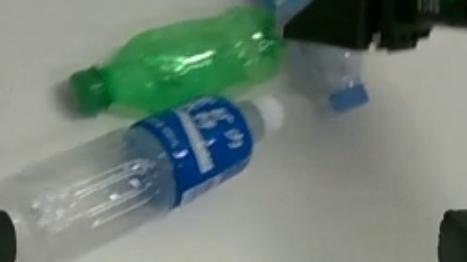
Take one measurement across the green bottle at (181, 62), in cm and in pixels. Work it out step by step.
True size ≈ 16.3 cm
Endpoints: (72, 92), (278, 37)
Size in pixels = √((278 − 72)² + (92 − 37)²) = 213 px
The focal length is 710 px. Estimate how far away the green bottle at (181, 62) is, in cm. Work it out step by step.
Distance from the camera = focal length × true size / size in pixels = 710 × 16.3 / 213 = 54.3 cm
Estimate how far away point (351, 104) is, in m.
0.571
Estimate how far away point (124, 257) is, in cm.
47.1
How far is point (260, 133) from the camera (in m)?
0.514
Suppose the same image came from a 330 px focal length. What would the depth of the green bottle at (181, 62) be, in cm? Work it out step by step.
Distance from the camera = focal length × true size / size in pixels = 330 × 16.3 / 213 = 25.3 cm
